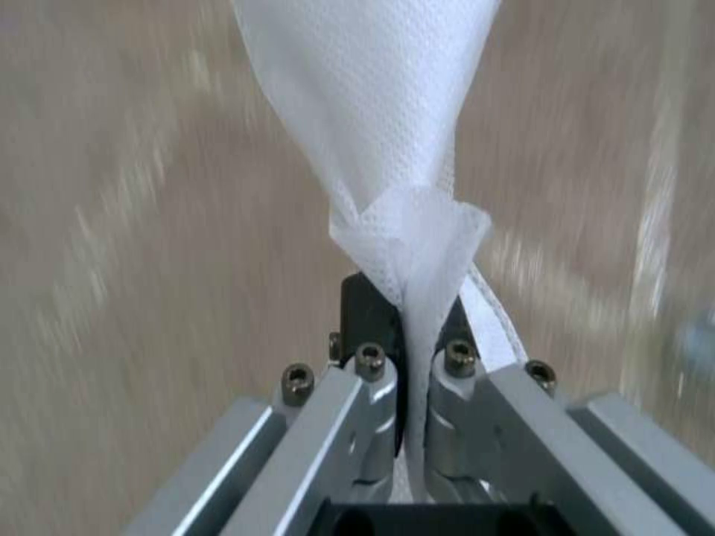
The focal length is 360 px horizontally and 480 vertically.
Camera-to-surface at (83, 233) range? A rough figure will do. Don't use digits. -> thirty-four centimetres
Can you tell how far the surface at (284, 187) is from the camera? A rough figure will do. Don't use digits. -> thirty-eight centimetres
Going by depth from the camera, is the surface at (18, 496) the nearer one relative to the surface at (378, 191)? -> no
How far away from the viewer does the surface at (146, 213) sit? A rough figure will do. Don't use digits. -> thirty-five centimetres
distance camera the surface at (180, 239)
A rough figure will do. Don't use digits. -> thirty-five centimetres
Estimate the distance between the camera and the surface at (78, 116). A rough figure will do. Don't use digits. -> thirty-six centimetres
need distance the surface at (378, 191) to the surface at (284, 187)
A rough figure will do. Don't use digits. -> twenty-eight centimetres
